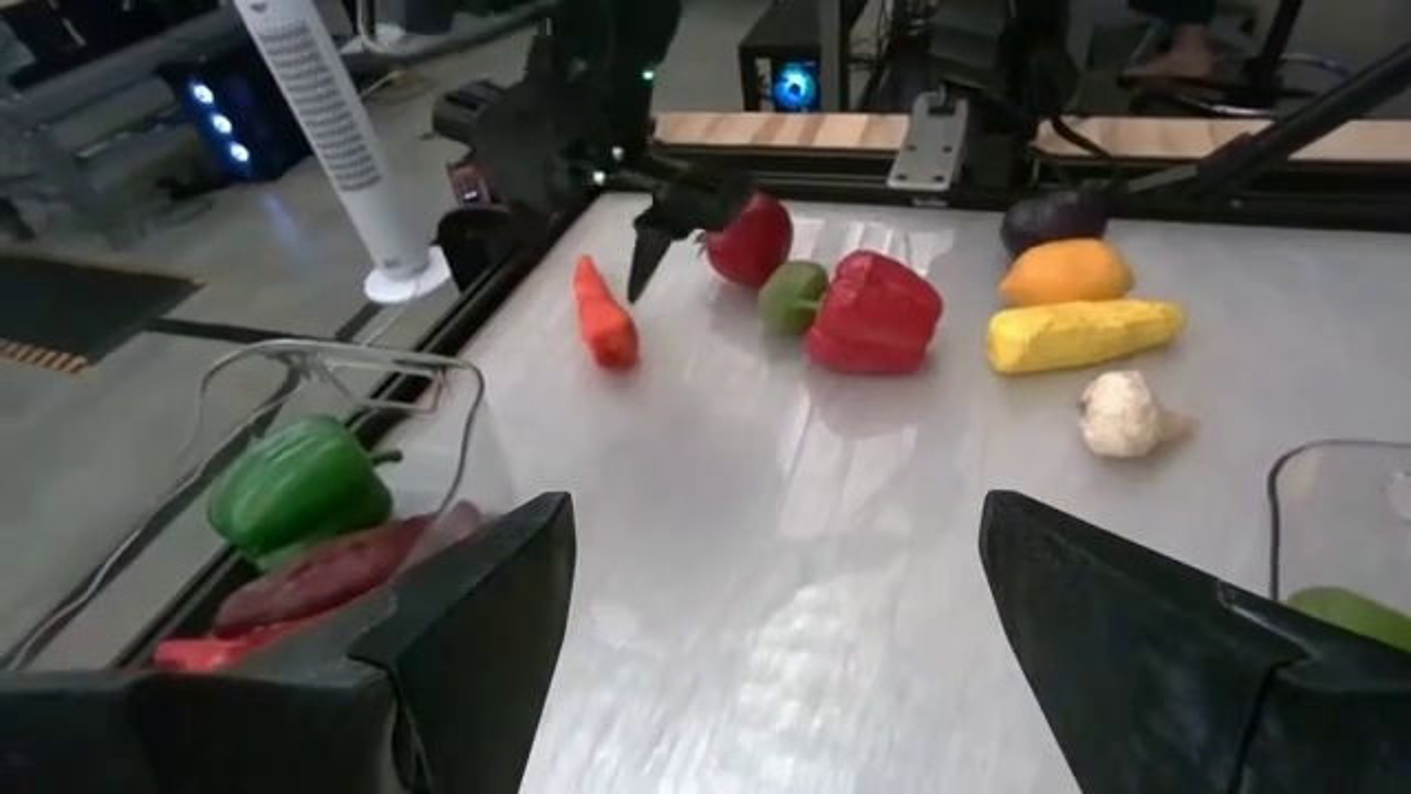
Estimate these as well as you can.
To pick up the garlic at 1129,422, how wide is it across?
1.8 inches
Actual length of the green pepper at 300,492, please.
4.2 inches
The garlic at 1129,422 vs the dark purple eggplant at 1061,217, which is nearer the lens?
The garlic
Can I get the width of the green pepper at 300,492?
2.4 inches
